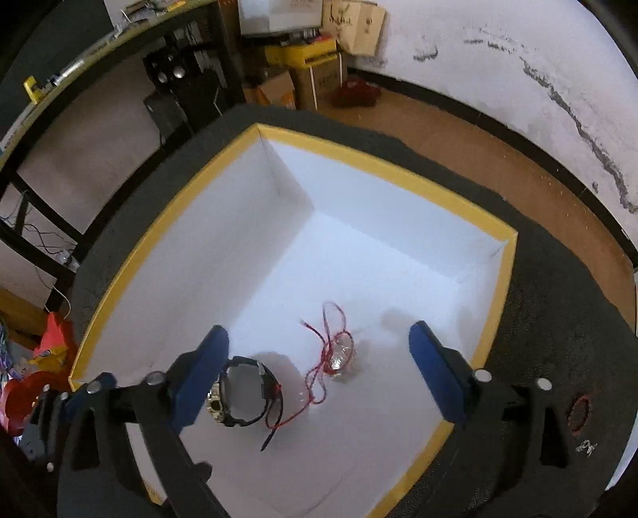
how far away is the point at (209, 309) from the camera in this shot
Around 23.6 cm.
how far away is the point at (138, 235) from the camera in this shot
Around 29.7 cm.
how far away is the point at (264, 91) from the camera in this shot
Around 81.6 cm.
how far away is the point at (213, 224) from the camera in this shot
Around 21.8 cm.
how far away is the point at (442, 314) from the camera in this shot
Around 21.3 cm.
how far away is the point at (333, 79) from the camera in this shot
Around 103.9 cm.
